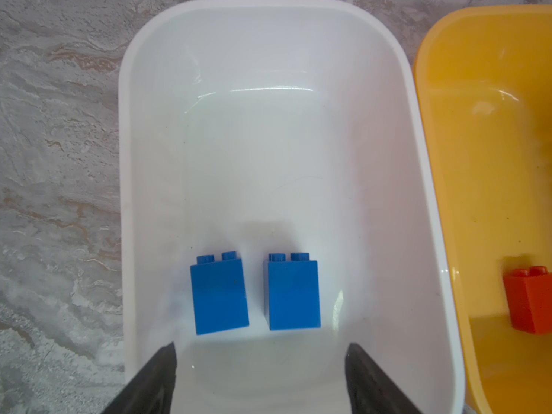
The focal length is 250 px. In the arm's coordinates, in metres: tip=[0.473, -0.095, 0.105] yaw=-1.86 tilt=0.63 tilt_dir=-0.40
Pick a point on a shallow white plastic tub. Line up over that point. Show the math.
Shallow white plastic tub: at (275, 154)
Spot straight below the gripper: (250, 322)
Gap right in the image: about 0.020 m
Gap up in the image: about 0.110 m
Image right, in the arm's axes = (cos(yaw), sin(yaw)) = (cos(-1.86), sin(-1.86)) = (-0.285, -0.958)
Image up, in the arm's axes = (-sin(yaw), cos(yaw)) = (0.958, -0.285)
Move = gap right * image right + gap up * image up = 0.020 * (-0.285, -0.958) + 0.110 * (0.958, -0.285) = (0.100, -0.051) m
Target = tip + move = (0.473, -0.095) + (0.100, -0.051) = (0.573, -0.146) m
Distance to move = sqrt(0.100^2 + (-0.051)^2) = 0.112 m
Lined up before the move (within 0.02 m)? 0.112 >= 0.02, so no
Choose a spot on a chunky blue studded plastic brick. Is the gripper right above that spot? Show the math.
Chunky blue studded plastic brick: at (217, 278)
Spot straight below the gripper: (250, 322)
Gap right in the image: about -0.021 m
Gap up in the image: about 0.024 m
Image right, in the arm's axes = (cos(yaw), sin(yaw)) = (cos(-1.86), sin(-1.86)) = (-0.285, -0.958)
Image up, in the arm's axes = (-sin(yaw), cos(yaw)) = (0.958, -0.285)
Move = gap right * image right + gap up * image up = -0.021 * (-0.285, -0.958) + 0.024 * (0.958, -0.285) = (0.029, 0.013) m
Target = tip + move = (0.473, -0.095) + (0.029, 0.013) = (0.502, -0.082) m
Distance to move = sqrt(0.029^2 + 0.013^2) = 0.032 m
Lined up (within 0.02 m)? 0.032 >= 0.02, so no
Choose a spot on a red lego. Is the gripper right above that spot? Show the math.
Red lego: at (540, 315)
Spot straight below the gripper: (250, 322)
Gap right in the image: about 0.213 m
Gap up in the image: about -0.004 m
Image right, in the arm's axes = (cos(yaw), sin(yaw)) = (cos(-1.86), sin(-1.86)) = (-0.285, -0.958)
Image up, in the arm's axes = (-sin(yaw), cos(yaw)) = (0.958, -0.285)
Move = gap right * image right + gap up * image up = 0.213 * (-0.285, -0.958) + (-0.004) * (0.958, -0.285) = (-0.065, -0.203) m
Target = tip + move = (0.473, -0.095) + (-0.065, -0.203) = (0.408, -0.298) m
Distance to move = sqrt((-0.065)^2 + (-0.203)^2) = 0.213 m
Lined up (within 0.02 m)? 0.213 >= 0.02, so no
